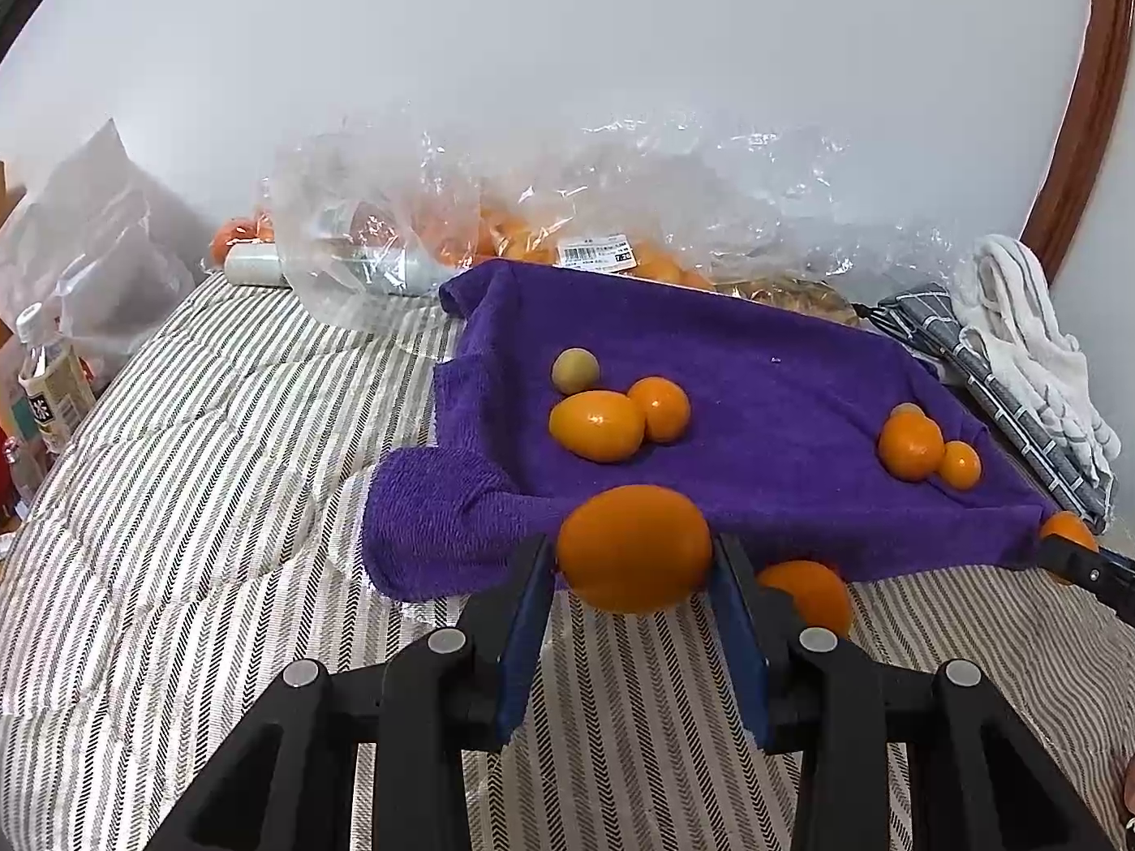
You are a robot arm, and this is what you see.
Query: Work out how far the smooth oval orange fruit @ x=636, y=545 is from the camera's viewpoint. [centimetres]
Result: About 10.5cm
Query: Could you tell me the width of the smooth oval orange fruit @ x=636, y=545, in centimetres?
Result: About 3.5cm
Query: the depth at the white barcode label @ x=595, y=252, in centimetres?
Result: About 37.2cm
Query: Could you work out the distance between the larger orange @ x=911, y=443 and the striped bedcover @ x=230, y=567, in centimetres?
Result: About 33.5cm
